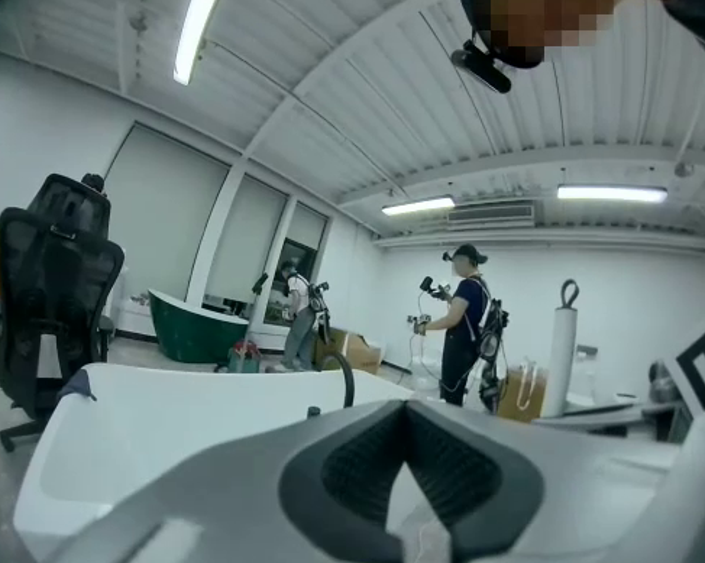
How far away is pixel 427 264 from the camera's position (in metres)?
3.88

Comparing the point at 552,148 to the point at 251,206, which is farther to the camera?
the point at 251,206

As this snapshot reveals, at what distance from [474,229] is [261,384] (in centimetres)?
329.5

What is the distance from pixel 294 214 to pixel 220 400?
10.945ft

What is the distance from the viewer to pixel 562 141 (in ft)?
4.15

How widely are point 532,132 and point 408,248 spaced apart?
3.05 meters

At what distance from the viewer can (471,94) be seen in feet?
4.29

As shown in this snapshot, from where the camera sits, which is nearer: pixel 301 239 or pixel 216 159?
pixel 216 159

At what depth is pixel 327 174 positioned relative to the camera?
319.0 cm

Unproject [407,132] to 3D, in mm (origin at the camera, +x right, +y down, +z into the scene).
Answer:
(518, -1582, 2007)

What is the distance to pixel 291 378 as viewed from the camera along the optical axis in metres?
1.07

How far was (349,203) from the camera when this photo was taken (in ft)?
11.41

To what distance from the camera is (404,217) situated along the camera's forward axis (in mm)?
3860

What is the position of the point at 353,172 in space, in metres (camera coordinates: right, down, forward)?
(-0.016, -1.560, 2.998)

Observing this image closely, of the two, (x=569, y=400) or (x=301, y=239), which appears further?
(x=301, y=239)

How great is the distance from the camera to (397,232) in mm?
4506

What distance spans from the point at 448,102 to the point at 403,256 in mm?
3059
